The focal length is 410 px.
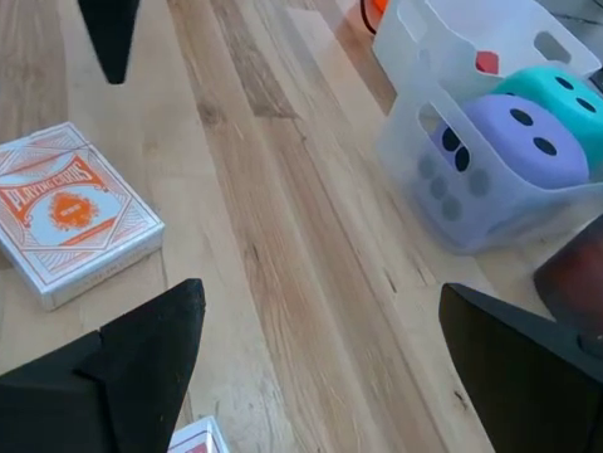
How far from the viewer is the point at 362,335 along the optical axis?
23.8 cm

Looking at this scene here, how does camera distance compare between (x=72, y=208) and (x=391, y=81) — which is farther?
(x=391, y=81)

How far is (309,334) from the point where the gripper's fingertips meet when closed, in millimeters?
124

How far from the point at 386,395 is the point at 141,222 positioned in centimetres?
16.0

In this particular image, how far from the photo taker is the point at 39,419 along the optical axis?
0.149 ft

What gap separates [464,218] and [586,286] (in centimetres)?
8.9

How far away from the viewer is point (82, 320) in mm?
190

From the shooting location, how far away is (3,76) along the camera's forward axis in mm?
261

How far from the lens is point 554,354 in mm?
69

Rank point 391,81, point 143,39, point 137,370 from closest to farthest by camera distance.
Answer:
point 137,370 → point 143,39 → point 391,81

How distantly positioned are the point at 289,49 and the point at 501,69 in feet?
0.927

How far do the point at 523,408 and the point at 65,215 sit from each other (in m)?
0.204

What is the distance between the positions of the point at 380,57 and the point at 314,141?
0.584ft

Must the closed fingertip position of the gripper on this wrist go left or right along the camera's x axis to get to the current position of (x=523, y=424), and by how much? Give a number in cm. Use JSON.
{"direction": "right", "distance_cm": 3.5}

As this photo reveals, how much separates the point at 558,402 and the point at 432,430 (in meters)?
0.171

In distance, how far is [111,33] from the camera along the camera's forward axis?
24.2 centimetres

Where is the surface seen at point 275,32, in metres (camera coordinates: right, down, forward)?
(-0.026, -0.197, 0.413)

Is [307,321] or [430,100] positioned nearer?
[307,321]

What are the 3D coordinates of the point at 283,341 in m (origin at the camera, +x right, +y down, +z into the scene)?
(-0.010, 0.062, 0.219)

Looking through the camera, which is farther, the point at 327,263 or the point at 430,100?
the point at 430,100

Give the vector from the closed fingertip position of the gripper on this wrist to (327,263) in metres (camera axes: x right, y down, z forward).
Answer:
(0.010, 0.005, 0.151)

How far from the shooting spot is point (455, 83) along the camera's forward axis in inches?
14.82

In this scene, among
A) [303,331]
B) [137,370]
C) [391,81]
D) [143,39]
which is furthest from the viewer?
[391,81]

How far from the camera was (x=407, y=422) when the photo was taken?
0.216 m

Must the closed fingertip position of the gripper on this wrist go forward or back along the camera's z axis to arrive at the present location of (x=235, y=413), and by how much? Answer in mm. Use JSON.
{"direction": "forward", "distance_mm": 80}

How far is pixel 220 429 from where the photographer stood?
0.599 ft

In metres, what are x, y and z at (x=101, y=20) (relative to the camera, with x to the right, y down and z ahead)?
(-0.121, -0.124, 0.241)
